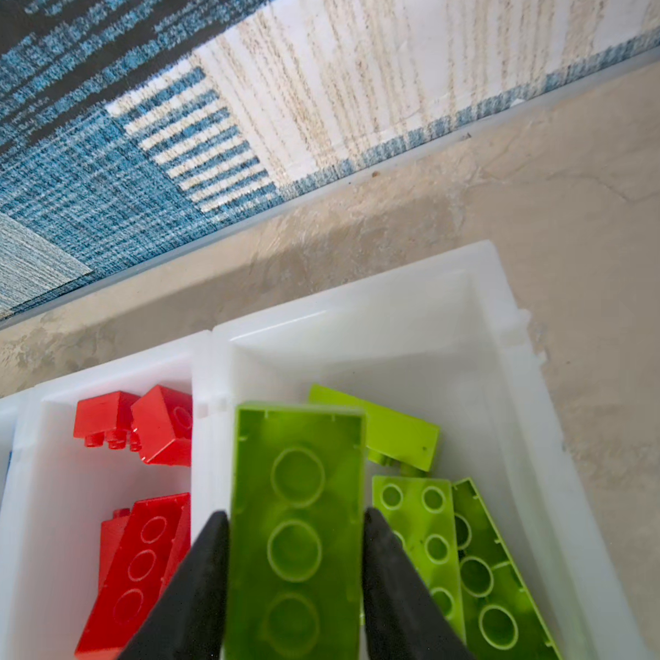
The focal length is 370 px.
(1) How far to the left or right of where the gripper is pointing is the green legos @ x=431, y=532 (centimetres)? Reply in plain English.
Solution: The lateral offset of the green legos @ x=431, y=532 from the gripper fingertips is 5.4 centimetres right.
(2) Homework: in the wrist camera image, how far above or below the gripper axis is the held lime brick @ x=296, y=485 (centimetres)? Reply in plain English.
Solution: Viewed through the wrist-mounted camera, the held lime brick @ x=296, y=485 is displaced vertically from the gripper's boresight by 1.8 centimetres up.
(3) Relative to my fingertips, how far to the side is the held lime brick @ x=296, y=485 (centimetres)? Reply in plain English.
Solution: I need to move sideways to line up with the held lime brick @ x=296, y=485, and the move is 0.1 centimetres right.
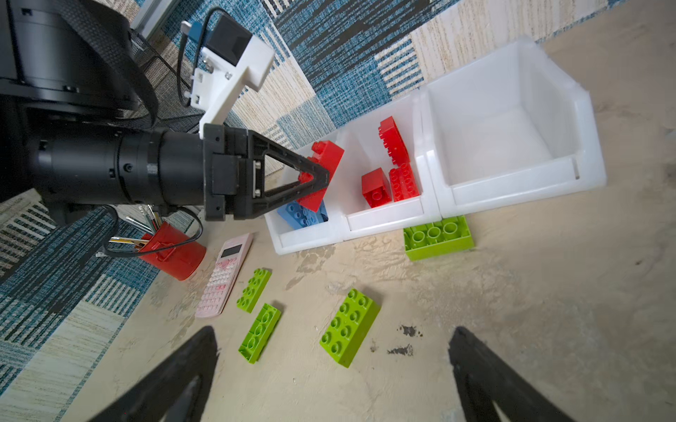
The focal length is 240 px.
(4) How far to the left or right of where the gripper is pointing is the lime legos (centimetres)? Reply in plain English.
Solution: The lateral offset of the lime legos from the gripper fingertips is 1.7 centimetres right.
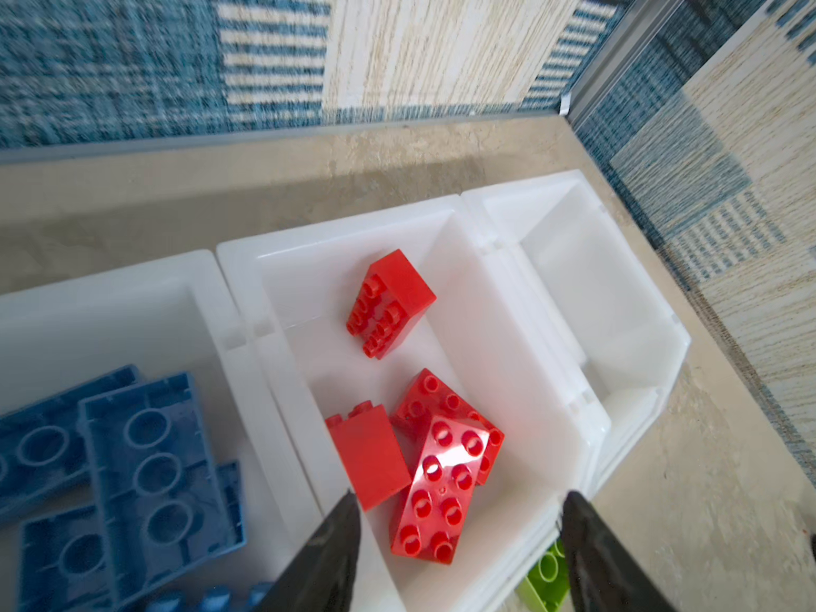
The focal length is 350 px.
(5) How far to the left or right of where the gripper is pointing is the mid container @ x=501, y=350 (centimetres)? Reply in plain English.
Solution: The lateral offset of the mid container @ x=501, y=350 from the gripper fingertips is 2.4 centimetres right.
